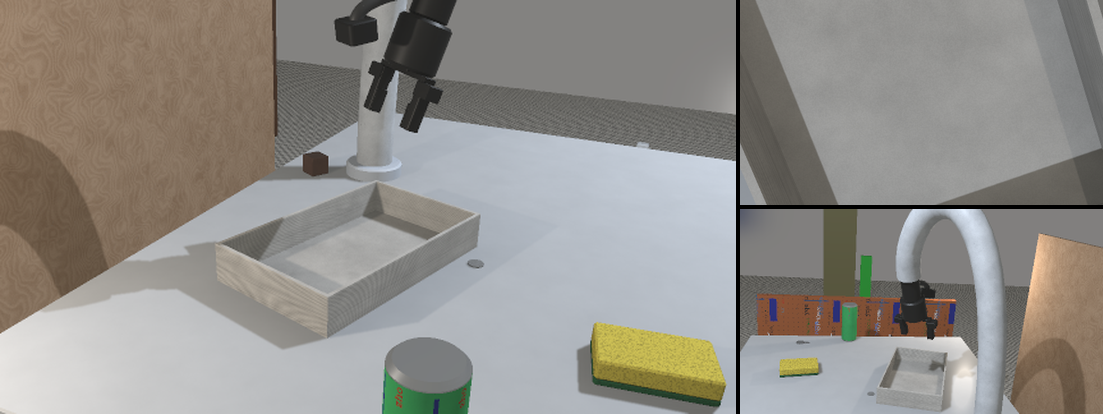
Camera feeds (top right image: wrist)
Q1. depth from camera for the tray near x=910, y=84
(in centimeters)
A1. Around 25.6 cm.

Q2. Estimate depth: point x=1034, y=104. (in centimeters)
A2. Around 25.9 cm.

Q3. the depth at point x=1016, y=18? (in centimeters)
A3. Around 25.0 cm.

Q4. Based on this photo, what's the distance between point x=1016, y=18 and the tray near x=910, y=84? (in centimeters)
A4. Around 6.3 cm.

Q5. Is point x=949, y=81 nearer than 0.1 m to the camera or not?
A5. Nope.

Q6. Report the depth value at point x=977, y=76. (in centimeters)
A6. Around 25.5 cm.

